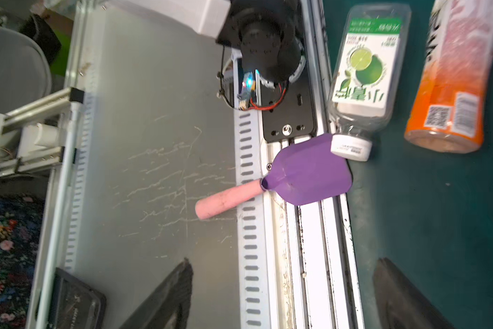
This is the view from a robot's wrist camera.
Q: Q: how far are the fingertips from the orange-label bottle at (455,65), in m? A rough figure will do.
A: 0.23
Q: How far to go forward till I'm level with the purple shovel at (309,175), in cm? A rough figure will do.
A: 17
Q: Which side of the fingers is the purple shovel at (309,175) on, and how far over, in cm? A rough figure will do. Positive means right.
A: +4
